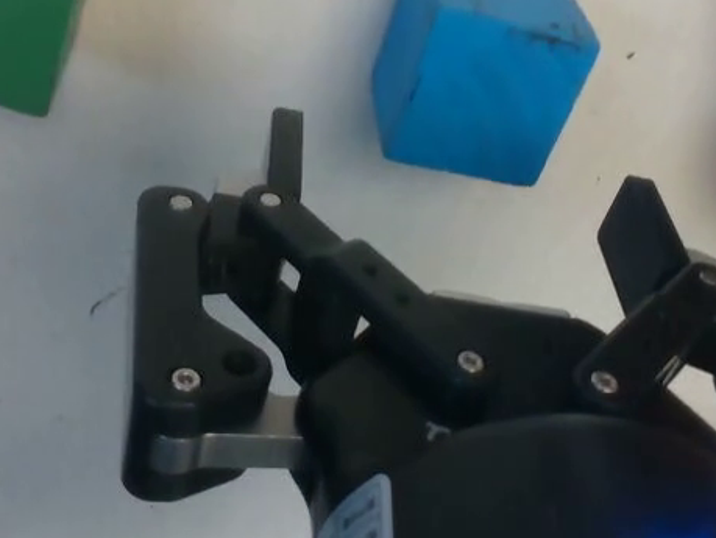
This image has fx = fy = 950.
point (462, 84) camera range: 10.7 inches.
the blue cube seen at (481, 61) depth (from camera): 10.5 inches.
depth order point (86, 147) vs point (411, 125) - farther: Point (86, 147).
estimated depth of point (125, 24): 12.1 inches.
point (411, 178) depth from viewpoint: 13.8 inches.
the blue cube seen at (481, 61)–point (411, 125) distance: 1.1 inches.
